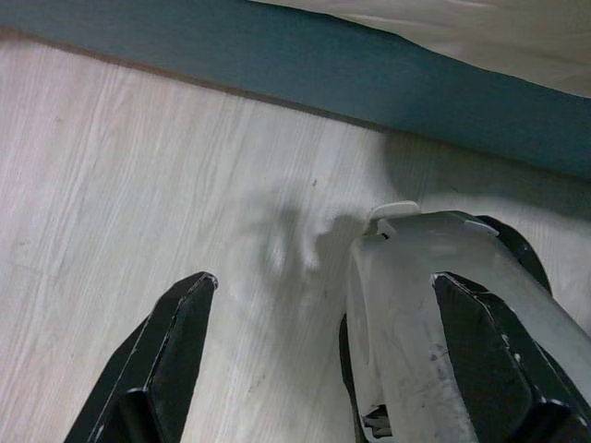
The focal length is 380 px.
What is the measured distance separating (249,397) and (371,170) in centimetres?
31.6

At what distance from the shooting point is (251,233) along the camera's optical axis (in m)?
0.475

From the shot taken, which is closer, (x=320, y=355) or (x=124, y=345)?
(x=124, y=345)

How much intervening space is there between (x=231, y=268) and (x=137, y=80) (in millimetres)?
273

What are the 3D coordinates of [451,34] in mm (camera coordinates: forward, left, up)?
(240, -99, 118)

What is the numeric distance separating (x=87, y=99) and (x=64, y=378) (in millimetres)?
362

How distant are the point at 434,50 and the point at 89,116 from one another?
434 millimetres

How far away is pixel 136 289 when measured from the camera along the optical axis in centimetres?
47.8

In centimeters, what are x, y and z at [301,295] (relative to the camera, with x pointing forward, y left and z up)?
(46.8, -0.6, -9.5)

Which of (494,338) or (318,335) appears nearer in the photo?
(494,338)

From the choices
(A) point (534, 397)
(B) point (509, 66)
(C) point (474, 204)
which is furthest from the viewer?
(C) point (474, 204)

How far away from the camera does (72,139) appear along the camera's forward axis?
492 millimetres

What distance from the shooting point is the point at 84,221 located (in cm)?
48.6

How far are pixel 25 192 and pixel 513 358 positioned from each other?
1.898 ft

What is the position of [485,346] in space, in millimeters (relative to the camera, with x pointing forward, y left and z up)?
(84, -42, -28)

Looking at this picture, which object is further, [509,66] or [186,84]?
[186,84]

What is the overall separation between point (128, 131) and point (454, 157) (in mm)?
415

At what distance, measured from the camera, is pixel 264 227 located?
0.474 meters

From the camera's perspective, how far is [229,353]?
0.467 metres

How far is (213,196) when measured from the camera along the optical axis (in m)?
0.478

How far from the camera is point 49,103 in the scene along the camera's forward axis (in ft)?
1.626

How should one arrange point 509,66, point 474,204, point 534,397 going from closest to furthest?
point 534,397
point 509,66
point 474,204

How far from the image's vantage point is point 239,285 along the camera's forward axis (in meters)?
0.472
